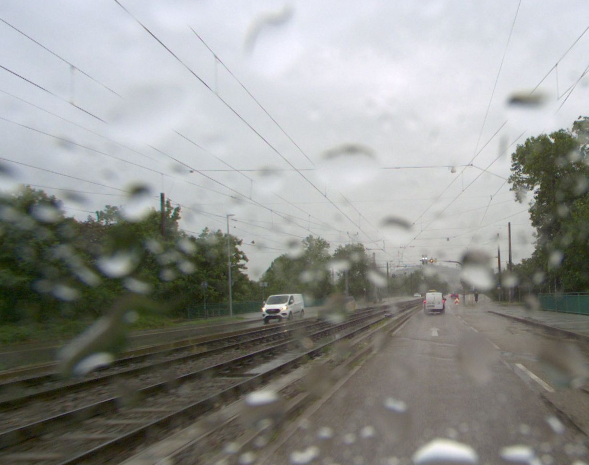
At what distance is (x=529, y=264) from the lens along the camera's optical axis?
70.8 metres

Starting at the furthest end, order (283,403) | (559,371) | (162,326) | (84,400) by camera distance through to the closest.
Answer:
(162,326), (84,400), (559,371), (283,403)

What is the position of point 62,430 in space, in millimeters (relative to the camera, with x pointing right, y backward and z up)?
(-2703, -6456, -2436)

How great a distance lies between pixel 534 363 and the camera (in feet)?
28.6

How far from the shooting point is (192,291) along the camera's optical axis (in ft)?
147

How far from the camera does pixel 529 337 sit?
14.1 meters

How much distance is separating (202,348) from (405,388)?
984 cm

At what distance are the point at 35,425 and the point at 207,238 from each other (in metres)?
41.8

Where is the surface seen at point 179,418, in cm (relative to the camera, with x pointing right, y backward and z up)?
(-138, -632, -236)

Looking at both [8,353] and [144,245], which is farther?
[144,245]

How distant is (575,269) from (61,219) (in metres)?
27.1

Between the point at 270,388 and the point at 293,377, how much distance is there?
1.13 meters

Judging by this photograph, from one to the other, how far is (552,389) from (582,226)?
74.2ft

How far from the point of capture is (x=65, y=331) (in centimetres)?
2416

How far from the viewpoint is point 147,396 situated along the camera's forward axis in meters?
8.16

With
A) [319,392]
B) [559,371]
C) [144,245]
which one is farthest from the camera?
[144,245]

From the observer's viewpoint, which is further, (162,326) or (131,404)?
(162,326)

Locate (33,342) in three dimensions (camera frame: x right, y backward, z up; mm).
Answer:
(-10086, -22290, -4610)

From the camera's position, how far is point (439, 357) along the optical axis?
10320 millimetres

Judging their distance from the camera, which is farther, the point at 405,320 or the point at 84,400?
the point at 405,320

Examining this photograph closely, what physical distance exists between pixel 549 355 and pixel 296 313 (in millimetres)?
27315

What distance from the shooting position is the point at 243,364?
1169 cm

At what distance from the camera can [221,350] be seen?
1479 cm
